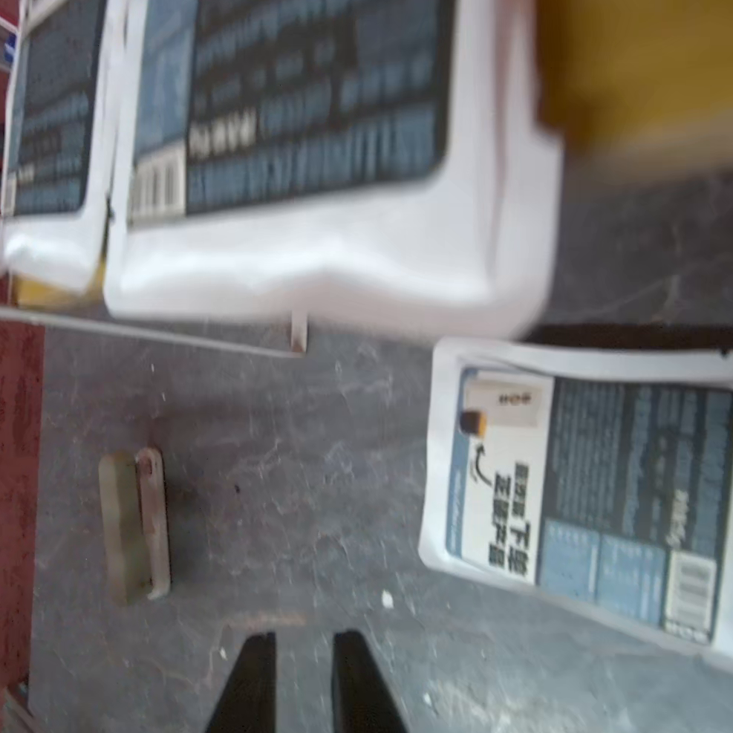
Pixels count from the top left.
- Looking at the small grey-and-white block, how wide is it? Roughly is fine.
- approx. 2 in
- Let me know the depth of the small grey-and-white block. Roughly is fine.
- approx. 15 in
